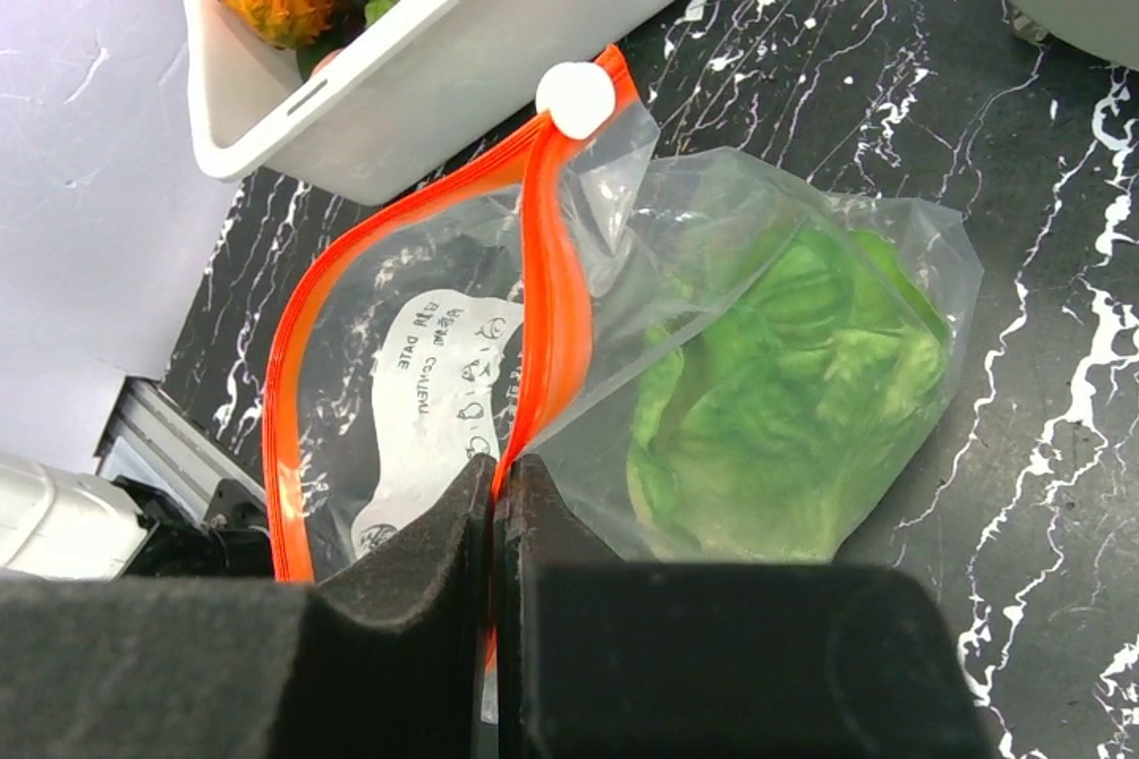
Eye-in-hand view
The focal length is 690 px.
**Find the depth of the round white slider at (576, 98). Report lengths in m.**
About 0.150 metres.

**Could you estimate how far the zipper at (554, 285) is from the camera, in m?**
The zipper at (554, 285) sits about 0.137 metres away.

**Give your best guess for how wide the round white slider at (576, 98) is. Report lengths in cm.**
About 1.6 centimetres, judging by the image.

